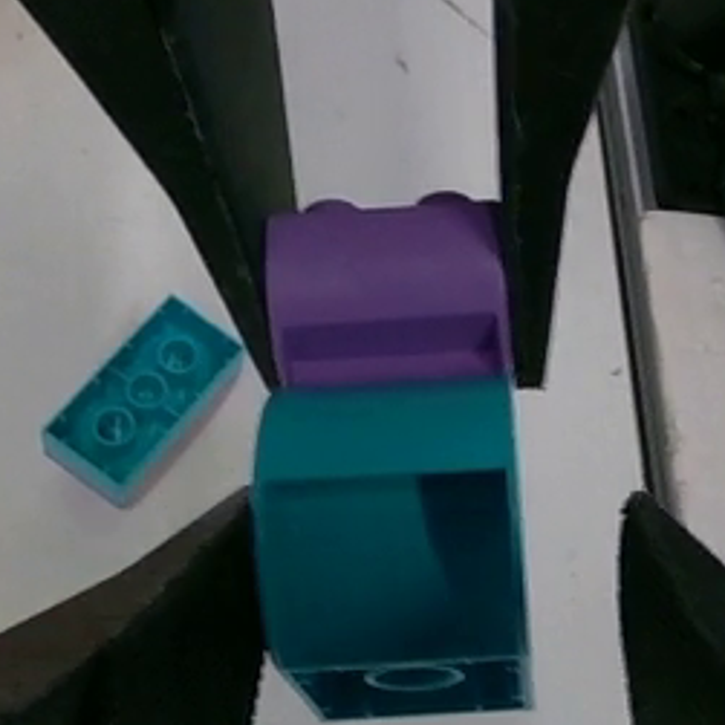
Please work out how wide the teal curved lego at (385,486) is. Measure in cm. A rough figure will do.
About 3 cm
